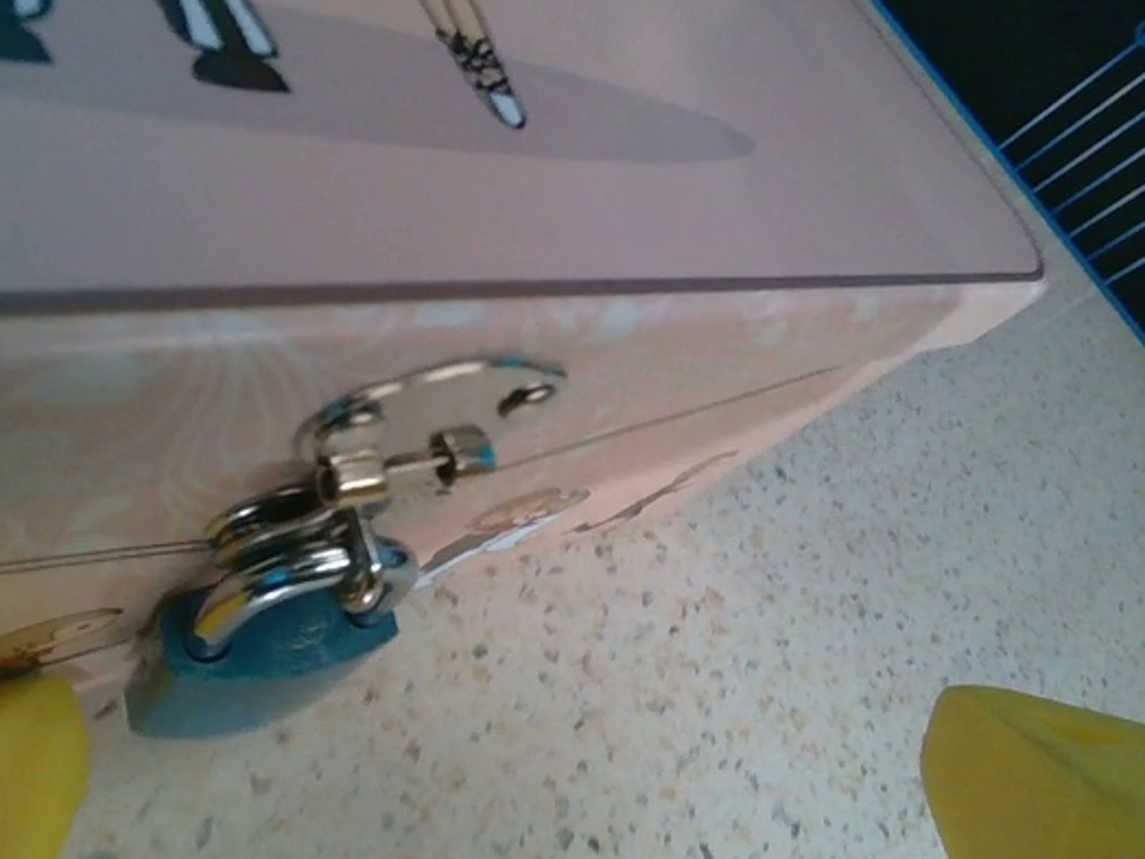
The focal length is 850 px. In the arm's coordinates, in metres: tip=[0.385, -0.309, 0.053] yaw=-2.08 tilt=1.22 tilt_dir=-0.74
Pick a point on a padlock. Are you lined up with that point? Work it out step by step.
Padlock: at (263, 654)
Where the gripper would land, going straight down: (353, 807)
Error right in the image ≈ -0.027 m
Error up in the image ≈ 0.003 m
Image right, in the arm's axes = (cos(yaw), sin(yaw)) = (cos(-2.08), sin(-2.08)) = (-0.487, -0.873)
Image up, in the arm's axes = (-sin(yaw), cos(yaw)) = (0.873, -0.487)
Move = error right × image right + error up × image up = -0.027 × (-0.487, -0.873) + 0.003 × (0.873, -0.487) = (0.016, 0.022) m
Goal = tip + move = (0.385, -0.309) + (0.016, 0.022) = (0.401, -0.287) m
Length of the move = √(0.016² + 0.022²) = 0.027 m
Lined up (within 0.02 m)? 0.027 ≥ 0.02, so no
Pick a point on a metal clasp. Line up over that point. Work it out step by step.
Metal clasp: at (440, 383)
Where the gripper would land, going straight down: (353, 807)
Error right in the image ≈ -0.028 m (measured parallel to the ground, though from here the point appears right of the landing spot)
Error up in the image ≈ 0.011 m
Image right, in the arm's axes = (cos(yaw), sin(yaw)) = (cos(-2.08), sin(-2.08)) = (-0.487, -0.873)
Image up, in the arm's axes = (-sin(yaw), cos(yaw)) = (0.873, -0.487)
Move = error right × image right + error up × image up = -0.028 × (-0.487, -0.873) + 0.011 × (0.873, -0.487) = (0.023, 0.019) m
Goal = tip + move = (0.385, -0.309) + (0.023, 0.019) = (0.408, -0.290) m
Length of the move = √(0.023² + 0.019²) = 0.030 m
Lined up before the move (within 0.02 m)? 0.030 ≥ 0.02, so no
